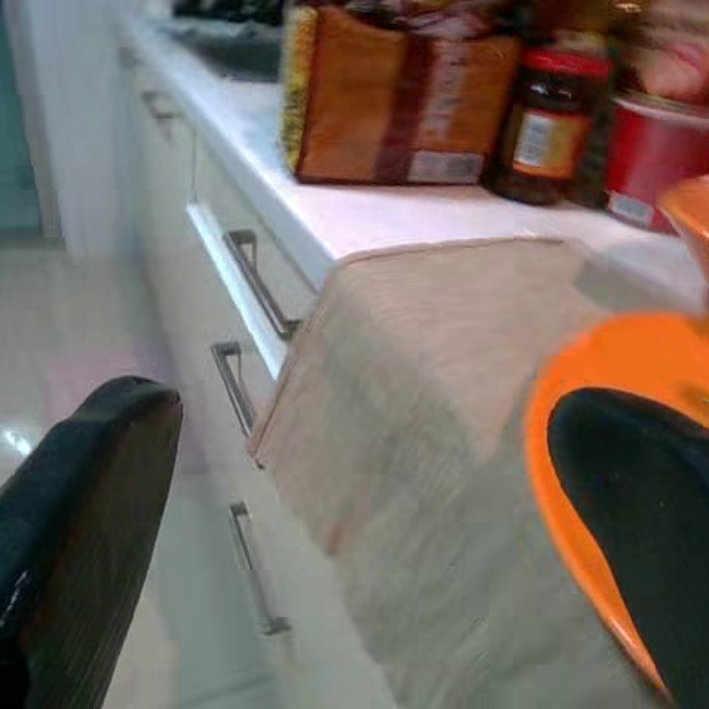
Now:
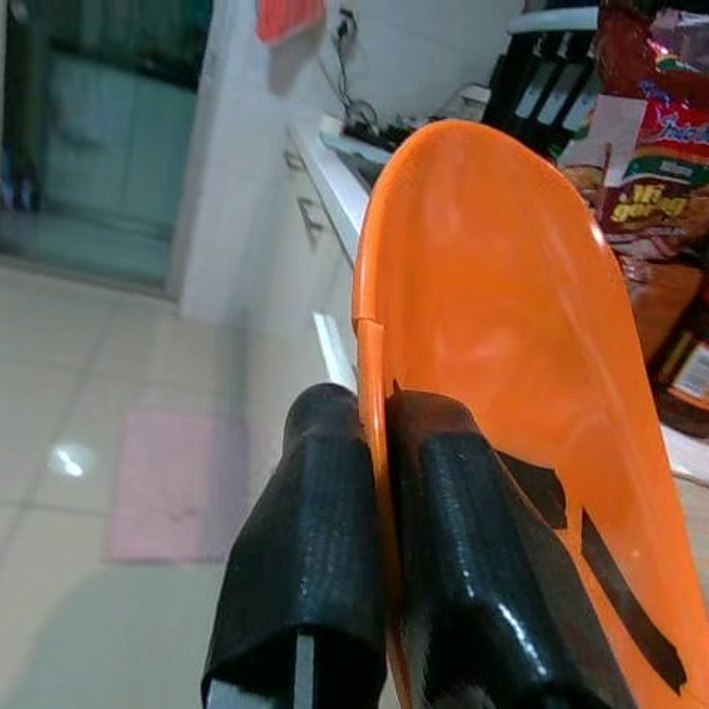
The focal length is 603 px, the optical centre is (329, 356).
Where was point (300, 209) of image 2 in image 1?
[146, 105]
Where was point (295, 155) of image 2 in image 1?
[129, 49]
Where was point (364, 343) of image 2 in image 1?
moved
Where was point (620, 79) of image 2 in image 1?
out of view
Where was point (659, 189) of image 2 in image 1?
out of view
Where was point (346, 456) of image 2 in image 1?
on the gripper
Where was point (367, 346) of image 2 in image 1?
moved
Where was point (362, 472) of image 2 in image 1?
on the gripper
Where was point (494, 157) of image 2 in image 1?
out of view
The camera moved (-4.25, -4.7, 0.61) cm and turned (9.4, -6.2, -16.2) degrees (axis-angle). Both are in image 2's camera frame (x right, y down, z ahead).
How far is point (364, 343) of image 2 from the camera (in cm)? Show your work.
In image 1: it moved, so can't triangulate
Depth ≈ 8.8 cm
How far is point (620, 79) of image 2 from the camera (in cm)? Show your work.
In image 1: out of view, so can't triangulate
Depth ≈ 40.6 cm
